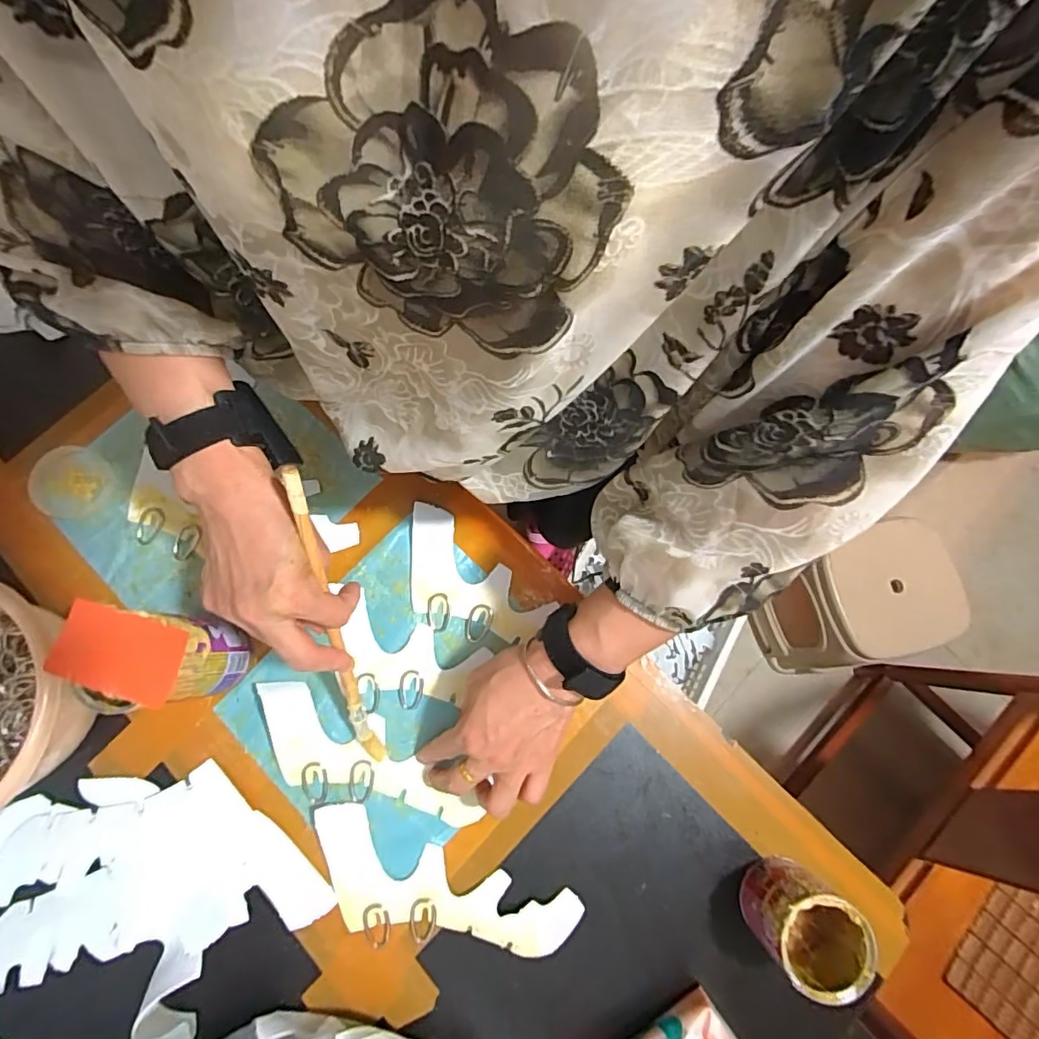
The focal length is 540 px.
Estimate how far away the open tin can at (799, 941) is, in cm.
40.3
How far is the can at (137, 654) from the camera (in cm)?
40.6
